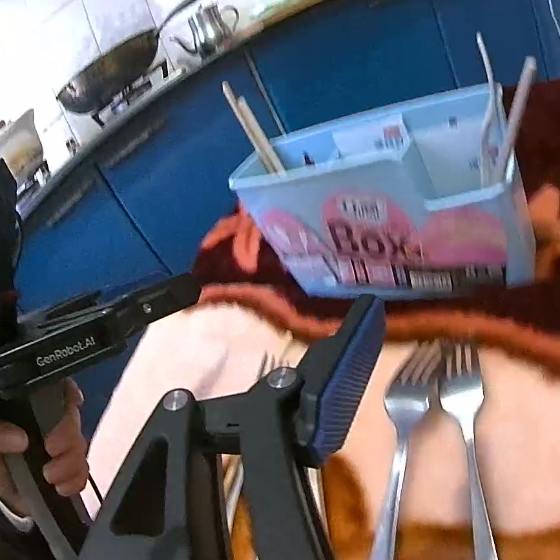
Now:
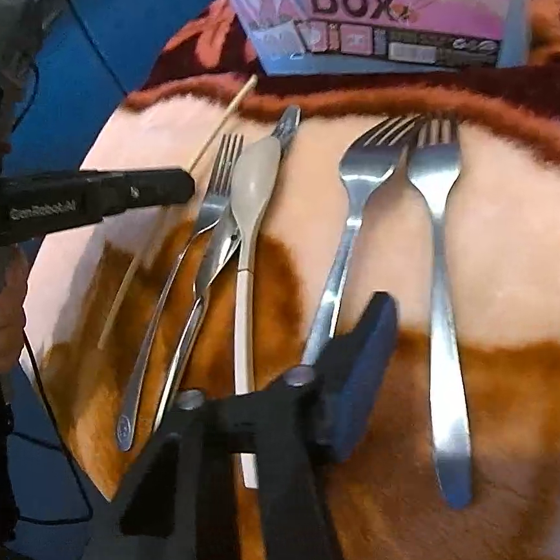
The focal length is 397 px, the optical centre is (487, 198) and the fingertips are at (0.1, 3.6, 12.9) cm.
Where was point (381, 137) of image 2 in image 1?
[415, 373]
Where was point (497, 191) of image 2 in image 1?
[516, 408]
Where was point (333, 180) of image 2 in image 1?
[380, 412]
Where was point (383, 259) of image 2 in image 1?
[428, 474]
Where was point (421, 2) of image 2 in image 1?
[429, 244]
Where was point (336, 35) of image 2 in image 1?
[362, 269]
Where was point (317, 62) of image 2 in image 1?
[349, 288]
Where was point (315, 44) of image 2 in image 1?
[344, 275]
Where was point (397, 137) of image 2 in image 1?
[428, 371]
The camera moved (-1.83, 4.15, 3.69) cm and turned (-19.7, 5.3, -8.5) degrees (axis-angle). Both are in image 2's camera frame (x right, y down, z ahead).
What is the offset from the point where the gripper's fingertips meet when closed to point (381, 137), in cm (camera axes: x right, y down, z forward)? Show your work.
In image 1: (415, 373)
Lens distortion: too large to triangulate
Depth by eye ≈ 17.0 cm
Right of the camera ≈ -4.7 cm
Down from the camera ≈ -2.7 cm
From the fingertips = (right, down, depth) - fingertips = (-4.7, -2.7, 17.0) - (0.1, 3.6, 12.9) = (-4.8, -6.3, 4.1) cm
If I closed now, would that point be between the fingertips? no
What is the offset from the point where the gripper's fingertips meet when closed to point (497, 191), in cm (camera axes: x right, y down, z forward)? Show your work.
In image 1: (516, 408)
Lens distortion: too large to triangulate
Depth by eye ≈ 16.1 cm
Right of the camera = (x - centre x) · depth / focal length = (497 - 487) · 16.1 / 397 = 0.4 cm
Down from the camera = (y - centre y) · depth / focal length = (191 - 198) · 16.1 / 397 = -0.3 cm
From the fingertips = (right, down, depth) - fingertips = (0.4, -0.3, 16.1) - (0.1, 3.6, 12.9) = (0.3, -3.9, 3.2) cm
If I closed now, would that point be between the fingertips? no
